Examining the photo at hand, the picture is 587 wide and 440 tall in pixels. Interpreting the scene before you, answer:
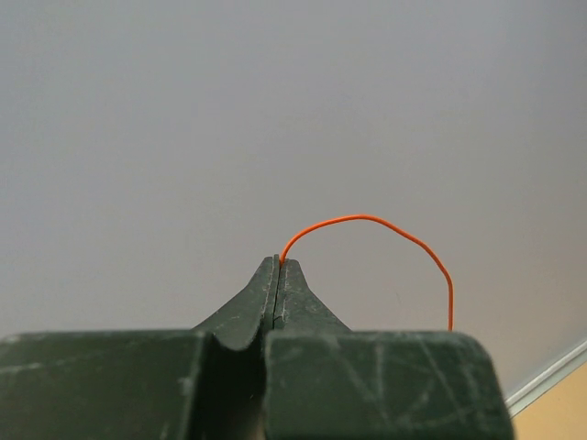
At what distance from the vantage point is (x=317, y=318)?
0.084 m

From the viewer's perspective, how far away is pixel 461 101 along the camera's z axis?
20.73 inches

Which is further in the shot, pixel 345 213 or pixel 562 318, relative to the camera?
pixel 562 318

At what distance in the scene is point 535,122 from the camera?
0.569 metres

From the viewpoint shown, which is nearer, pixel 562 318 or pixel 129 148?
pixel 129 148

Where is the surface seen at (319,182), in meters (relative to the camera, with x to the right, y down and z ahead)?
(0.032, -0.058, 0.490)

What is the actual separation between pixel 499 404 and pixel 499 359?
75.8 cm

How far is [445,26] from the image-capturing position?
49.5cm

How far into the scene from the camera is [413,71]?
49.7 cm

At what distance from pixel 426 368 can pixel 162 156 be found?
1.445ft

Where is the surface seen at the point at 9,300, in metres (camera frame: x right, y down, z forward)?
(-0.332, 0.087, 0.411)

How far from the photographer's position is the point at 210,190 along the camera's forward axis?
1.480 ft

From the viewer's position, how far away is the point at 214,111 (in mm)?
433

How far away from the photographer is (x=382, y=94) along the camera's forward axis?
49.0 centimetres

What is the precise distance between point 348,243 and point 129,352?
498 millimetres

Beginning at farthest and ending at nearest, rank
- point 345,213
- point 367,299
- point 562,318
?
point 562,318, point 367,299, point 345,213

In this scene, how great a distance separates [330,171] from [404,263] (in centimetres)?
19.1

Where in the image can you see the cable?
(367, 217)
